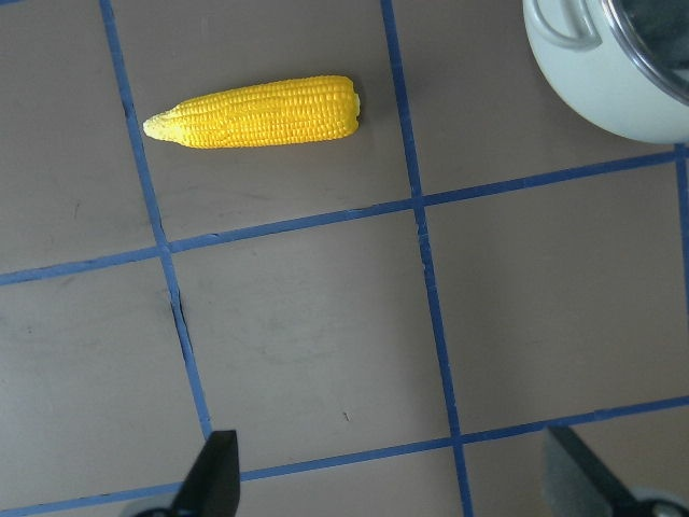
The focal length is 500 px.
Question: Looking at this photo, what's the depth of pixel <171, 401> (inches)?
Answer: The camera is 19.4 in from pixel <171, 401>.

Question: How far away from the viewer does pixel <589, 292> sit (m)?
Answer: It's roughly 0.470 m from the lens.

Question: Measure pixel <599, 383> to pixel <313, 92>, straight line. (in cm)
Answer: It's about 38.3 cm.

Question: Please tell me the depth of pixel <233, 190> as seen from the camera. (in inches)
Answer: 18.1 in from the camera.

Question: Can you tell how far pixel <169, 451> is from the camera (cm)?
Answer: Roughly 50.1 cm.

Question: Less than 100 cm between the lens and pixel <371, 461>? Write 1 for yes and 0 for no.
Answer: 1

